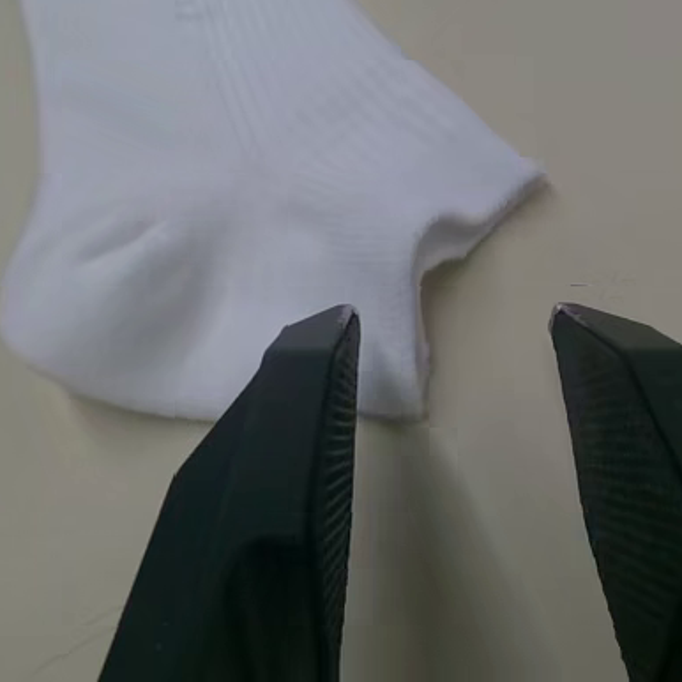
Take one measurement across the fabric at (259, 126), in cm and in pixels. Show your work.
Actual size ≈ 9.4 cm
Edge pixels: (41, 126), (484, 126)
Size in pixels = 484 - 41 = 443 px
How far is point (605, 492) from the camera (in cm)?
7.7
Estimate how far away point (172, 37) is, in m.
0.16
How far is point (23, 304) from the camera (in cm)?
10.9
